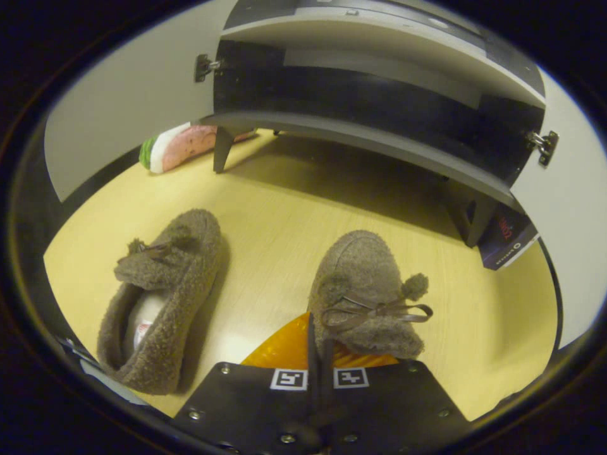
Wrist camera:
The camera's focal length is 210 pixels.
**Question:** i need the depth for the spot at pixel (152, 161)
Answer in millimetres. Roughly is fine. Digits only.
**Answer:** 290

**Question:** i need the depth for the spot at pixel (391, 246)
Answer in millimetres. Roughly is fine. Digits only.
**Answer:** 240

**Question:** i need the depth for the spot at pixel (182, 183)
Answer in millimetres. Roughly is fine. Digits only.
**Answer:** 312

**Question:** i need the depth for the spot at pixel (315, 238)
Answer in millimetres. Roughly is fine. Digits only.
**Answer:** 243

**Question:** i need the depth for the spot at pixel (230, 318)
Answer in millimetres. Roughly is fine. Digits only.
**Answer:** 166

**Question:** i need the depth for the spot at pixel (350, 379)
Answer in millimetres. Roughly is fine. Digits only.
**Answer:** 58

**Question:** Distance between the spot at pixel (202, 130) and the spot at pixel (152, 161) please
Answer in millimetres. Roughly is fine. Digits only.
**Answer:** 122

